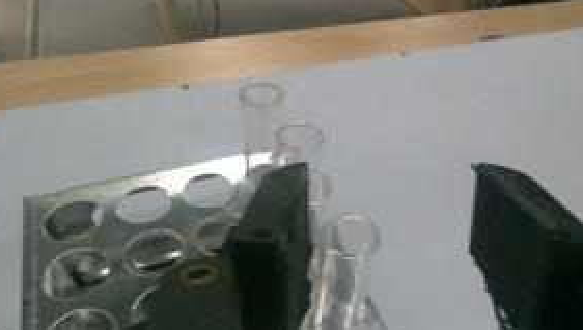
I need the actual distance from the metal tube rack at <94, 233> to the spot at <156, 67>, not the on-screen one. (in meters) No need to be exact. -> ~0.28 meters
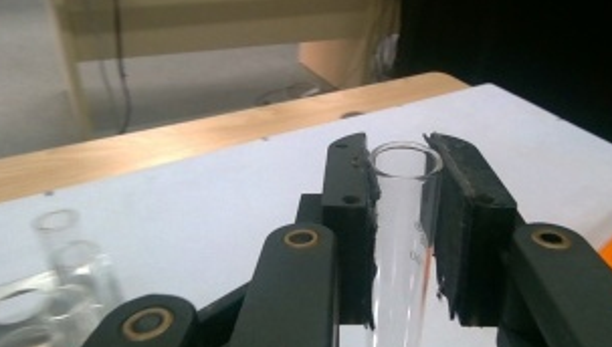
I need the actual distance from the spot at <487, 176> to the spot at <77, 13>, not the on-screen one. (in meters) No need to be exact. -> ~1.57 meters
